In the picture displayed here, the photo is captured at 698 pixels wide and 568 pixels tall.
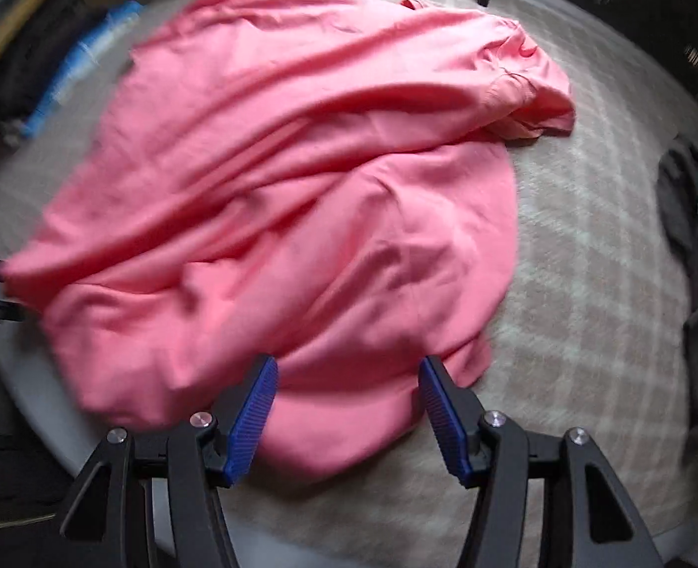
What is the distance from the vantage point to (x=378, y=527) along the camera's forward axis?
0.439ft

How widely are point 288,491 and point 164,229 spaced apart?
15.7 centimetres

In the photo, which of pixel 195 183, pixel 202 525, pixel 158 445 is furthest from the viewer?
pixel 195 183

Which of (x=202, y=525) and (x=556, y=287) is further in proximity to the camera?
(x=556, y=287)

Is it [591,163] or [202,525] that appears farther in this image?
[591,163]

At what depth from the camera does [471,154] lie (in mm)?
154

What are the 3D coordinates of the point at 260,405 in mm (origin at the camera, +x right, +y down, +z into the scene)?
(-29, 39, 91)

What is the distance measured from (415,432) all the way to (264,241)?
122 millimetres

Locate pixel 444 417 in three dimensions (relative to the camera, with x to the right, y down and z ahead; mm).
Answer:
(29, 41, 84)

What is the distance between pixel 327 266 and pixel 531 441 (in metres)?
0.090

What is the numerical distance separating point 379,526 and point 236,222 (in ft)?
0.586

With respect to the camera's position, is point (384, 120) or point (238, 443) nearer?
point (238, 443)

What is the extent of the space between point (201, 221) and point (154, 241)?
2.7cm

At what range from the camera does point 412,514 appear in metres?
0.133

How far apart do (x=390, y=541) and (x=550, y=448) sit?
0.423 feet

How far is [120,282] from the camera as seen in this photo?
12.0 cm

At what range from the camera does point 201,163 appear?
0.127 metres

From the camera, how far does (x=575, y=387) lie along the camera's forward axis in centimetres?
13.8

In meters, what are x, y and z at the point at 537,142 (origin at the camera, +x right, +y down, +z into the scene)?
(0.139, -0.103, 0.176)

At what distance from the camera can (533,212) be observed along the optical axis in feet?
0.540

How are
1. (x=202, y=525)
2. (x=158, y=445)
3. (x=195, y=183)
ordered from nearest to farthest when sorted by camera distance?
1. (x=202, y=525)
2. (x=158, y=445)
3. (x=195, y=183)

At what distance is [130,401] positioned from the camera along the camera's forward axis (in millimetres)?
104

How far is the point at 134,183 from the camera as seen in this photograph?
0.418 ft
